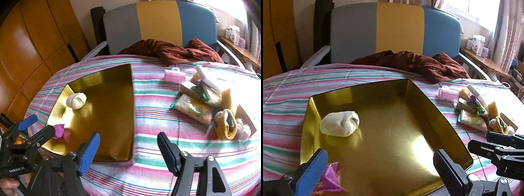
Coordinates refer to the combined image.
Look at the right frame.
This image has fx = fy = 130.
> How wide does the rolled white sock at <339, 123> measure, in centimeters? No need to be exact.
5 centimeters
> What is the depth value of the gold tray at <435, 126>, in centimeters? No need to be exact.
27 centimeters
